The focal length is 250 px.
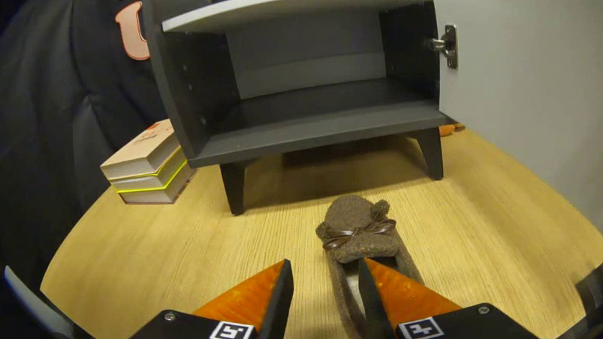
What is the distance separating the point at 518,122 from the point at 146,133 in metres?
0.669

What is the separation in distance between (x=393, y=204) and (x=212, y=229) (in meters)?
0.258

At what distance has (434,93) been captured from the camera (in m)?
0.316

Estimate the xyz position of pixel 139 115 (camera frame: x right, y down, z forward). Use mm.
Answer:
(-593, -215, 732)

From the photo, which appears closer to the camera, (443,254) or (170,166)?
(443,254)

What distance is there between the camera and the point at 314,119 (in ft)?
1.076

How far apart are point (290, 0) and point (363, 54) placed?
301mm

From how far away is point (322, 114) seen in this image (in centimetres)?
34.1

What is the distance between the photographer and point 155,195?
40.2 cm

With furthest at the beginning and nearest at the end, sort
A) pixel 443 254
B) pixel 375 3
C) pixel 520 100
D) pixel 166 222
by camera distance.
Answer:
pixel 166 222
pixel 375 3
pixel 443 254
pixel 520 100

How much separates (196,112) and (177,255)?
224 mm

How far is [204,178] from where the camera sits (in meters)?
0.462

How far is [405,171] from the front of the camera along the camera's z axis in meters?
0.369

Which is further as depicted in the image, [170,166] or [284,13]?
[170,166]

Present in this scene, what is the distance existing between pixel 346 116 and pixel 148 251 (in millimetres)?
370

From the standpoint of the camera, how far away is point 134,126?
734 mm

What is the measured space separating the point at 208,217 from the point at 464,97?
0.394 m

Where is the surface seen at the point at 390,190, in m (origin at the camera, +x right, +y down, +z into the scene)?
(0.128, 0.035, 0.339)

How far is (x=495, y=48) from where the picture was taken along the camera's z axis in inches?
5.56

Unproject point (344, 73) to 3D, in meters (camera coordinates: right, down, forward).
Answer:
(0.091, -0.242, 0.494)

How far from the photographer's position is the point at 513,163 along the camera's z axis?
1.039 feet

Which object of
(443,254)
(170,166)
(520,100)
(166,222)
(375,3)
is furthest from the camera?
(170,166)

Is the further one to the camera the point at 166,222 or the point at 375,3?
the point at 166,222
